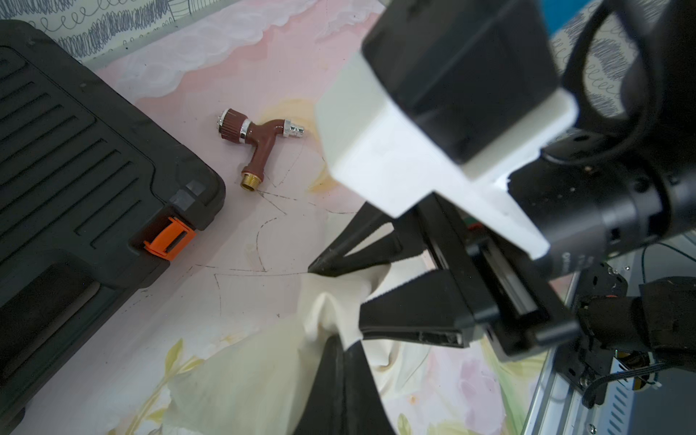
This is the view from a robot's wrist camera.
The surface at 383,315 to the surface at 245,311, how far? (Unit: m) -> approx. 0.220 m
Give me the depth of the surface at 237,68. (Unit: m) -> approx. 0.382 m
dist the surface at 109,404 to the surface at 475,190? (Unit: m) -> approx. 0.353 m
